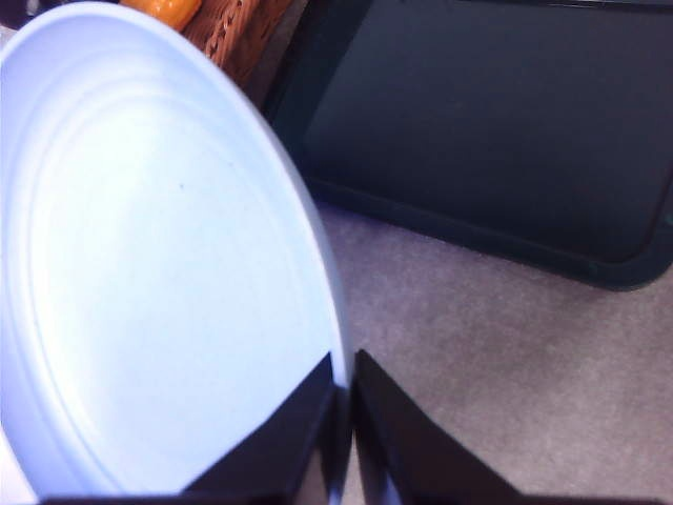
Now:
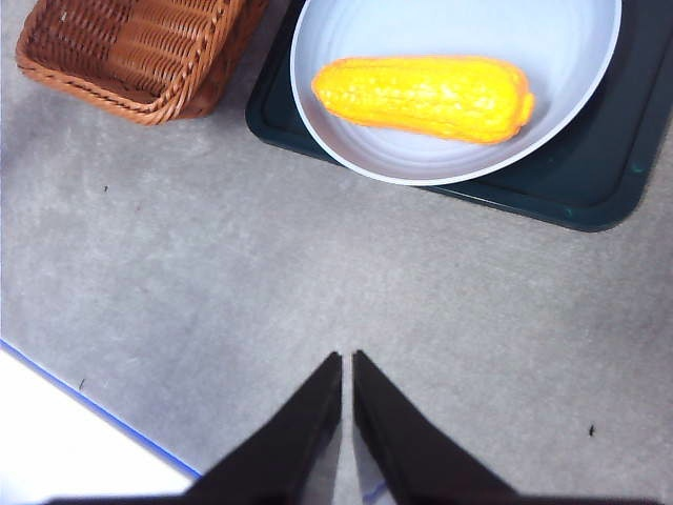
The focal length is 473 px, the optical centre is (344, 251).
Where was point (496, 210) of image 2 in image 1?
[511, 263]
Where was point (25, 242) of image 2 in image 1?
hidden
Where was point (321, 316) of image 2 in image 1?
hidden
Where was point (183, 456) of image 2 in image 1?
out of view
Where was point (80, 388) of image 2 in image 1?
hidden
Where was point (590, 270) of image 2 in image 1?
[617, 337]
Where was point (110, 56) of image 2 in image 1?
hidden
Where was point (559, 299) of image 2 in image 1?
[582, 368]
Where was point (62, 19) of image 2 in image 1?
hidden
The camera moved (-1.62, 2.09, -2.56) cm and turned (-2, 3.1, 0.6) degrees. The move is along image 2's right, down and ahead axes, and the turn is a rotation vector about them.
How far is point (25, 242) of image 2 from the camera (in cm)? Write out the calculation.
In image 1: hidden, so can't triangulate
Depth ≈ 42.0 cm
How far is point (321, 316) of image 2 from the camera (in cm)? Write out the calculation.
In image 1: hidden, so can't triangulate
Depth ≈ 31.1 cm
